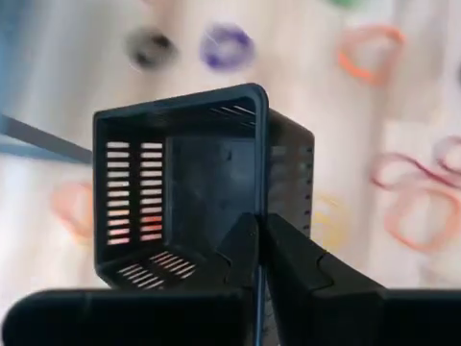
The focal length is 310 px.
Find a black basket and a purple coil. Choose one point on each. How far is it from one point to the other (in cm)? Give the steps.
Black basket: at (202, 152), depth ≈ 19.0 cm
Purple coil: at (223, 35), depth ≈ 35.4 cm
Offset in the image plane ≈ 14.6 cm
Depth offset = 35.4 - 19.0 = 16.4 cm
Distance = √(offset in the image plane² + depth offset²) = √(14.6² + 16.4²) = 22.0 cm
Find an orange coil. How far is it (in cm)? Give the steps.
Pixel: (398, 211)
Edge pixels: (407, 245), (445, 190)
Span in pixels = √((445 - 407)² + (245 - 190)²) = 67 px
Real span ≈ 6.2 cm
Distance from the camera = focal length · real span / span in pixels = 310 · 6.2 / 67 = 28.7 cm
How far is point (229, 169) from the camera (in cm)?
17.8
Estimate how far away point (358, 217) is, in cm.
29.8
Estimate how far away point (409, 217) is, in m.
0.288
